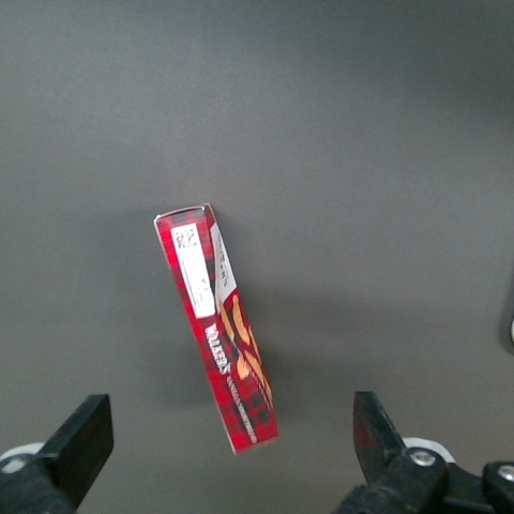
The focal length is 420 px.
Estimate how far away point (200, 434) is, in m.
0.461
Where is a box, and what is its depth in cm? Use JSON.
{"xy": [189, 232], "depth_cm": 32.7}
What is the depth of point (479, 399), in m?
0.471
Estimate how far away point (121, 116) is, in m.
0.401
